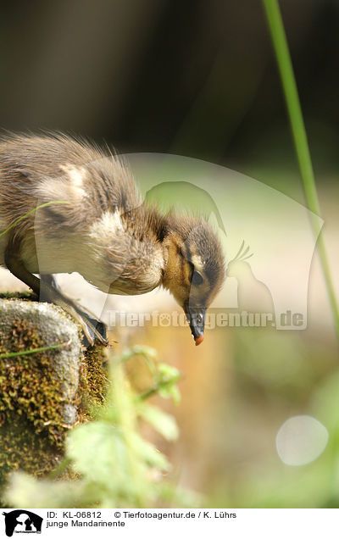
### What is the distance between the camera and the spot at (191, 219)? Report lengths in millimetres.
333 millimetres

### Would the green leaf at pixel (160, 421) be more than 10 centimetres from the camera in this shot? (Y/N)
Y

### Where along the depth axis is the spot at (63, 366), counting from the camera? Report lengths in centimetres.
28.7 centimetres

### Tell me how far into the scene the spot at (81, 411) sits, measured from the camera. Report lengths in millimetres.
294 millimetres

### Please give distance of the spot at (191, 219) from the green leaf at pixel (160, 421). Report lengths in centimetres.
10.2 centimetres

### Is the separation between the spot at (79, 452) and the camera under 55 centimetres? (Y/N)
Y

